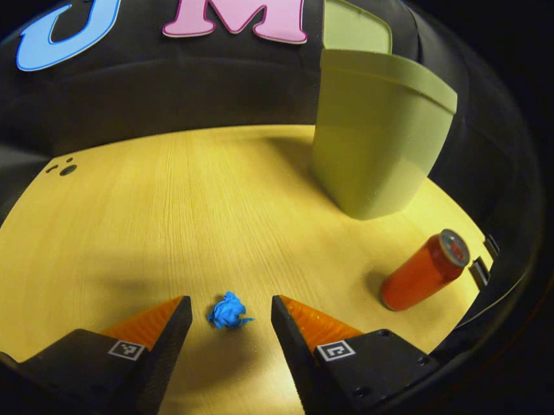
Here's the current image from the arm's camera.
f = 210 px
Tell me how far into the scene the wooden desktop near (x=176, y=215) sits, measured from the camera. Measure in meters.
About 0.265 meters.
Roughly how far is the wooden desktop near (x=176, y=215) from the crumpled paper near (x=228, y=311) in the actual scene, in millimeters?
About 171 millimeters.
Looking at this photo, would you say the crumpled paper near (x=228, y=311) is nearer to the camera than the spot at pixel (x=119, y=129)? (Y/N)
Y.
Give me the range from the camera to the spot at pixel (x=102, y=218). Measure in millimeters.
About 228 millimeters.
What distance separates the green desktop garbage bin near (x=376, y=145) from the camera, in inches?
About 9.6 inches.
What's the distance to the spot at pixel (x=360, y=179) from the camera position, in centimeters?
About 29.1 centimeters.
